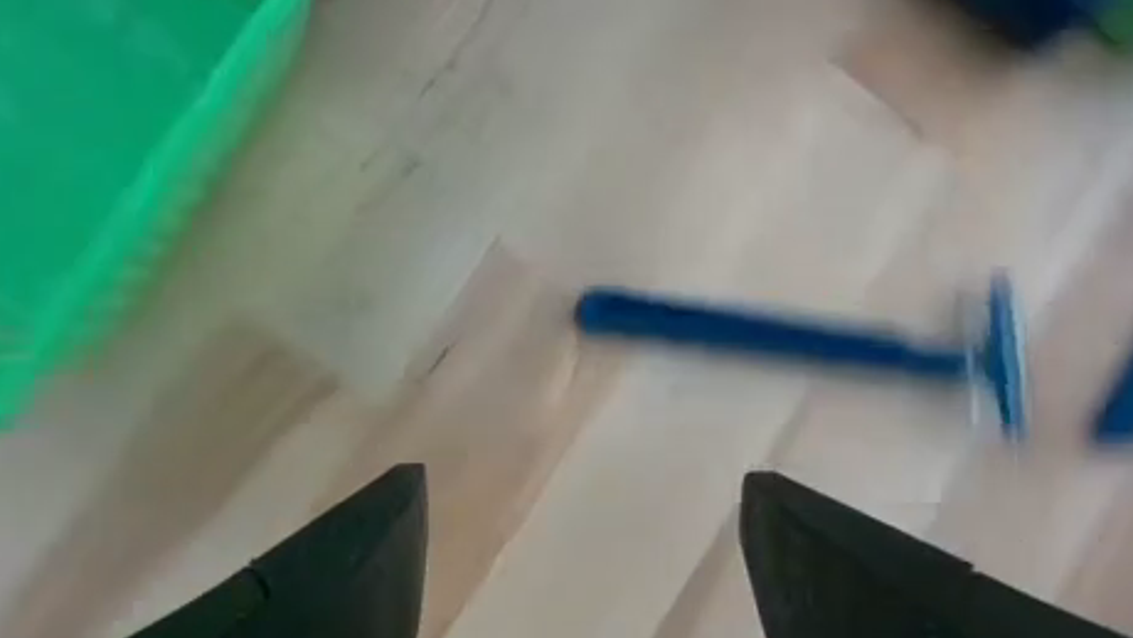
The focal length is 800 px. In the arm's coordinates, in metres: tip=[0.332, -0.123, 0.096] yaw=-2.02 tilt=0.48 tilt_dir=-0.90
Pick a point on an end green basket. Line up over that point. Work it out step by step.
End green basket: pixel (1, 70)
Where the gripper would land: (479, 470)
Error right in the picture ≈ -0.108 m
Error up in the picture ≈ 0.091 m
Picture right, in the arm's axes = (cos(yaw), sin(yaw)) = (cos(-2.02), sin(-2.02)) = (-0.434, -0.901)
Picture up, in the arm's axes = (-sin(yaw), cos(yaw)) = (0.901, -0.434)
Move = error right × picture right + error up × picture up = -0.108 × (-0.434, -0.901) + 0.091 × (0.901, -0.434) = (0.129, 0.058) m
Target = tip + move = (0.332, -0.123) + (0.129, 0.058) = (0.461, -0.065) m
Distance to move = √(0.129² + 0.058²) = 0.141 m
Already lined up (within 0.02 m)? 0.141 ≥ 0.02, so no
